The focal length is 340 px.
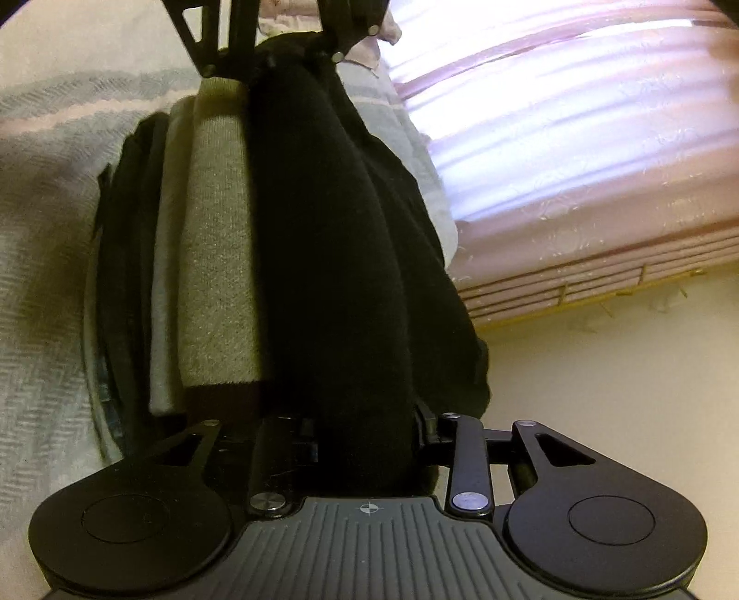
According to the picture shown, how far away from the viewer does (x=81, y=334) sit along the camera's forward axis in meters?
0.204

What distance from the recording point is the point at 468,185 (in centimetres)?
164.5

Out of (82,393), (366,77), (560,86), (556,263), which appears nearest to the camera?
(82,393)

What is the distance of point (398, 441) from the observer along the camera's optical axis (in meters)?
0.099

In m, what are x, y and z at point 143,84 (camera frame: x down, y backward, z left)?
(-0.285, -0.281, 0.265)

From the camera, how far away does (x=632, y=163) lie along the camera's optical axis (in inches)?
47.50

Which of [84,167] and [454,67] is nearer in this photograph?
[84,167]

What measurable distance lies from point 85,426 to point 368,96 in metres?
0.982

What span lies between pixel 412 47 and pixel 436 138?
1.690ft

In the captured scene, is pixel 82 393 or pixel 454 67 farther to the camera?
pixel 454 67

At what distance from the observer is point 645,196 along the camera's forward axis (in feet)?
4.068

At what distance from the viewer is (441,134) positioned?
1545mm

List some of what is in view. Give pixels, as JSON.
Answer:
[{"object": "black garment", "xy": [332, 240]}]

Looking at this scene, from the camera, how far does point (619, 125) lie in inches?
44.94

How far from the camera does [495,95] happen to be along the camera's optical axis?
1.333m

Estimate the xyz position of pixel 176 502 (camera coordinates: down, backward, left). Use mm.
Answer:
(35, -52, 35)

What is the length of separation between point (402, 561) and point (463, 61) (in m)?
1.844

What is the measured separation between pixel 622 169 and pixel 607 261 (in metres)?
0.511
